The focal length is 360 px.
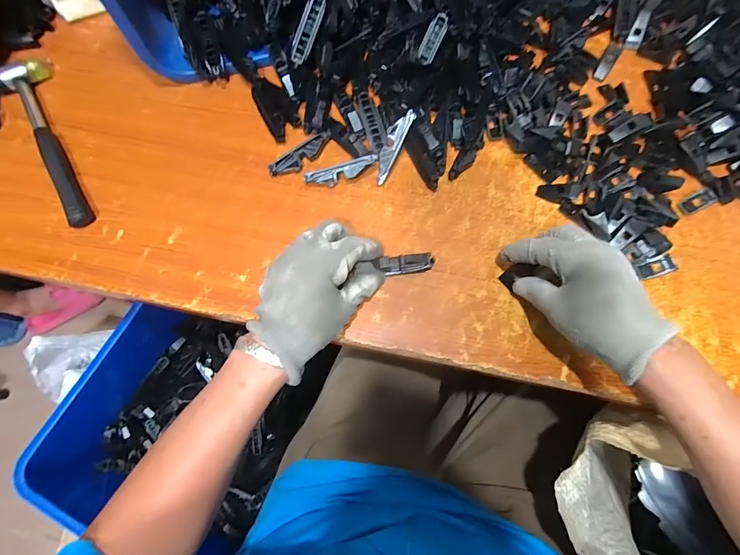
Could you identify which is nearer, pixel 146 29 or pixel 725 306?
pixel 725 306

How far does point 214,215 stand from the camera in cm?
39.3

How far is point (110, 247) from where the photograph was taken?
0.381m

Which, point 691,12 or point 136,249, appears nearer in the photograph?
point 136,249

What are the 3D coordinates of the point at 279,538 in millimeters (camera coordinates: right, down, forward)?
(-87, 251, 344)

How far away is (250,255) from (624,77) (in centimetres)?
50.3

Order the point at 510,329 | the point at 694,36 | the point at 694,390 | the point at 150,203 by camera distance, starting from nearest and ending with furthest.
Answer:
the point at 694,390 < the point at 510,329 < the point at 150,203 < the point at 694,36

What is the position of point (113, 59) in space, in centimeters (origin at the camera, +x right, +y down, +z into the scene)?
(-33.0, -28.1, 46.1)

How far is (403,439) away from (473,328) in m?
0.172

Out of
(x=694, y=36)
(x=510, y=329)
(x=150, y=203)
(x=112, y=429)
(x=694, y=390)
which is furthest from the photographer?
(x=112, y=429)

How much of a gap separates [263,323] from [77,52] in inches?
18.45

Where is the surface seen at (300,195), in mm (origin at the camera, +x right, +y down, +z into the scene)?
(-77, -92, 399)

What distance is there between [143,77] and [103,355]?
1.595 ft

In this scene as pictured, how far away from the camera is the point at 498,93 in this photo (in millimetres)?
398

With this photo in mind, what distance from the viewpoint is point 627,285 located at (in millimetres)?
272

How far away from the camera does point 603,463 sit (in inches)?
16.50

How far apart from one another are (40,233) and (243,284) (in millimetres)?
233

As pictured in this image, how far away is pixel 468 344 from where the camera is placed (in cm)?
34.5

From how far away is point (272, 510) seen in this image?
0.384 m

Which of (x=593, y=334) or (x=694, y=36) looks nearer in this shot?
(x=593, y=334)

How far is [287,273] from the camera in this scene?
305 mm

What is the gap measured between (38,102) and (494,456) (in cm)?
70.4

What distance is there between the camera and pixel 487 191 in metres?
0.397
